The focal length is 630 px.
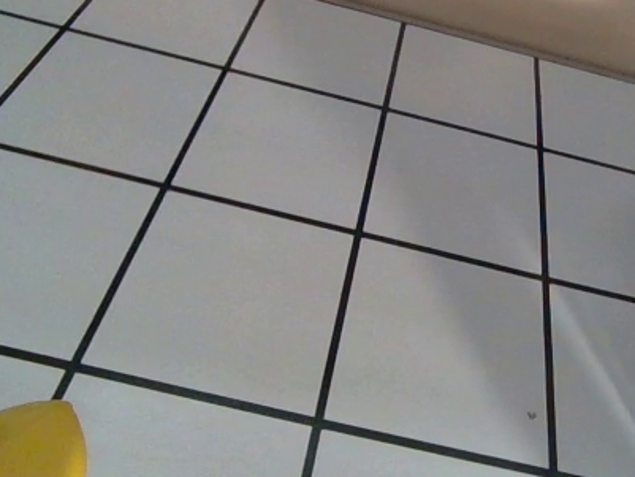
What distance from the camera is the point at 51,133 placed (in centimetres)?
33.4

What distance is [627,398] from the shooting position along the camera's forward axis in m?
0.28

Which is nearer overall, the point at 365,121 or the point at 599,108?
the point at 365,121

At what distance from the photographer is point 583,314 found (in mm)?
305

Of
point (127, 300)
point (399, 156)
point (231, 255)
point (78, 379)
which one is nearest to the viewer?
point (78, 379)

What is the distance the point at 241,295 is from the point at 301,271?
0.101 ft

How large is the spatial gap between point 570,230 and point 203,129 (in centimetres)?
21.1

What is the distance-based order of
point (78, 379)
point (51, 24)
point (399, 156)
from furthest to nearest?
point (51, 24)
point (399, 156)
point (78, 379)

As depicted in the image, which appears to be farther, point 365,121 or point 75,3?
point 75,3

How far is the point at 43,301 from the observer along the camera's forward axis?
27.6 cm

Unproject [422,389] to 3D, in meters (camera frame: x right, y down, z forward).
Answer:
(0.045, 0.065, 0.271)

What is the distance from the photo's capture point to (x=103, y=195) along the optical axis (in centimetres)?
31.4

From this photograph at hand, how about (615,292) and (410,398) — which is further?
(615,292)

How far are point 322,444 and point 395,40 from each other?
0.28 meters

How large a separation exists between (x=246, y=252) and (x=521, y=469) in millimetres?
155

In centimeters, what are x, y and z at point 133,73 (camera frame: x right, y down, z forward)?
(-10.6, -9.6, 37.0)

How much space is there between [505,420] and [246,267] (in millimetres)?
135

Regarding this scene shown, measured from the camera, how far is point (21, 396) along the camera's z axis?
25.1 centimetres

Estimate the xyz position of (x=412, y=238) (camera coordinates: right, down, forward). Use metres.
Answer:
(0.049, 0.000, 0.321)

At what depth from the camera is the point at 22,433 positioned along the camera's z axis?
0.09 meters

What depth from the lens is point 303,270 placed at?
301 millimetres

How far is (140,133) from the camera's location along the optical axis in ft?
1.12

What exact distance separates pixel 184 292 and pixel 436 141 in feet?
0.57
